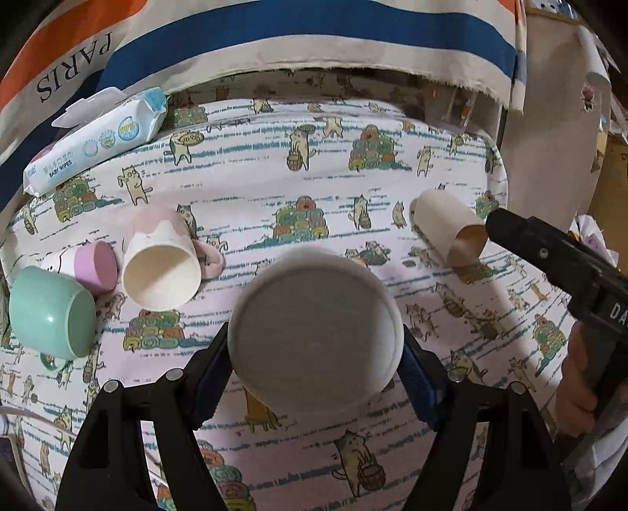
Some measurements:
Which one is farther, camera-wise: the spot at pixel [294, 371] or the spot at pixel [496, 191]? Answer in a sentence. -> The spot at pixel [496, 191] sits farther back.
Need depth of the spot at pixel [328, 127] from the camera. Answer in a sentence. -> I'd estimate 24.7 cm.
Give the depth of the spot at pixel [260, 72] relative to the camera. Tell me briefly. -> Maybe 29.0 cm.
